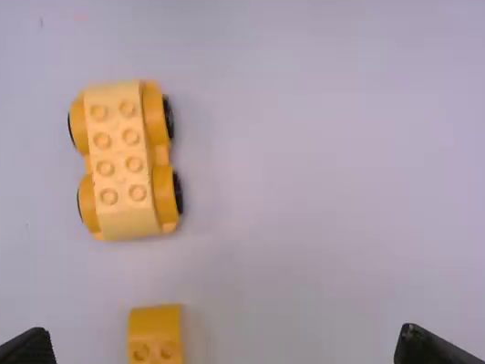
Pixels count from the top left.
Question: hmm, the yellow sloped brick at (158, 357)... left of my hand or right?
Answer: left

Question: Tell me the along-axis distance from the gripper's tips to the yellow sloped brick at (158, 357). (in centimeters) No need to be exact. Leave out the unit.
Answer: 8

